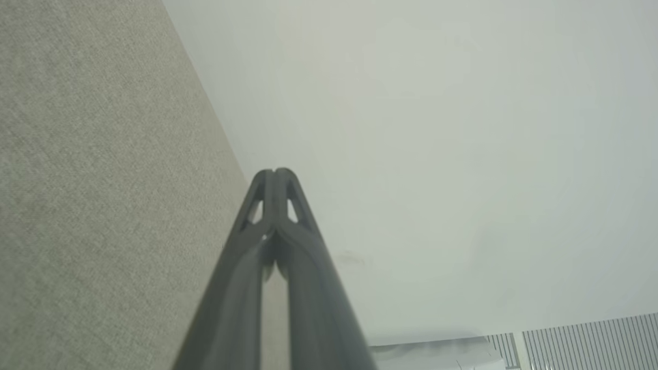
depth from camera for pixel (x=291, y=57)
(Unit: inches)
22.6 in
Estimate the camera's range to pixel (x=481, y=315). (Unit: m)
1.122 m
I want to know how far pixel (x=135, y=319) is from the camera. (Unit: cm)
19.9 cm
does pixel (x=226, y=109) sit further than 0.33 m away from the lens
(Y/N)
Y
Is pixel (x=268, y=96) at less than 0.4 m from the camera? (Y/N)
N
